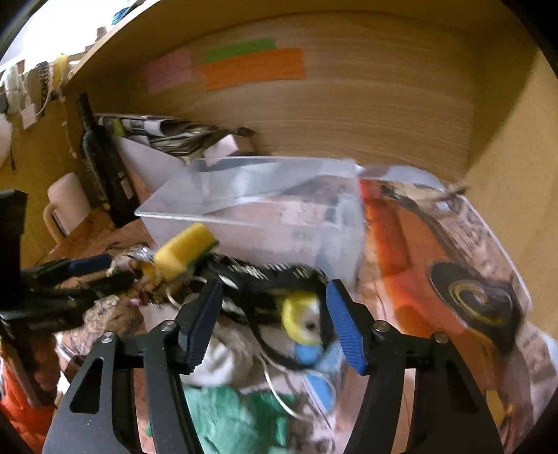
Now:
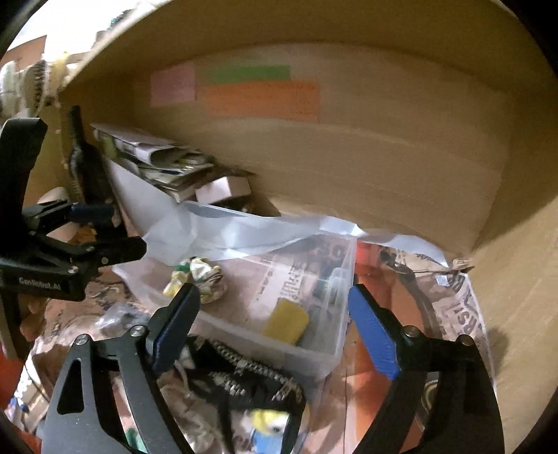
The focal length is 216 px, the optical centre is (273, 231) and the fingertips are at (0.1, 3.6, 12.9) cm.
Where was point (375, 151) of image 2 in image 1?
[358, 96]
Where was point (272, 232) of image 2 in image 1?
[279, 177]
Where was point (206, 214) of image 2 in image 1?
[215, 169]
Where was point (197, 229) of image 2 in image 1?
[209, 185]
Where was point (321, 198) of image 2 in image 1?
[318, 144]
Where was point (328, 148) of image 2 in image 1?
[317, 99]
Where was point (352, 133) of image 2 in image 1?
[335, 84]
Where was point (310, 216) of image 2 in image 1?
[311, 160]
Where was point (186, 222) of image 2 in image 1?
[197, 181]
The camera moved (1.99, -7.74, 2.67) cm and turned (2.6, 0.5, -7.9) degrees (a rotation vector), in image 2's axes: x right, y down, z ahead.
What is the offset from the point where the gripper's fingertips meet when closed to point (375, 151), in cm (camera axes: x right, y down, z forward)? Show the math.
In image 1: (358, 96)
Lens distortion: too large to triangulate
Depth ~ 27.2 cm
Right of the camera ~ 14.7 cm
Down from the camera ~ -11.5 cm
Offset = (right, down, depth) - fingertips = (14.7, -11.5, 27.2) - (0.1, 3.6, 12.9) = (14.6, -15.1, 14.3) cm
If I closed now, would that point be between the fingertips? no
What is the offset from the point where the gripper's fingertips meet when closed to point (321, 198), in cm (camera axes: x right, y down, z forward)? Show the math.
In image 1: (318, 144)
Lens distortion: too large to triangulate
Depth ~ 35.0 cm
Right of the camera ~ 8.0 cm
Down from the camera ~ -5.4 cm
Offset = (right, down, depth) - fingertips = (8.0, -5.4, 35.0) - (0.1, 3.6, 12.9) = (7.9, -9.0, 22.1) cm
If I closed now, would that point be between the fingertips? no
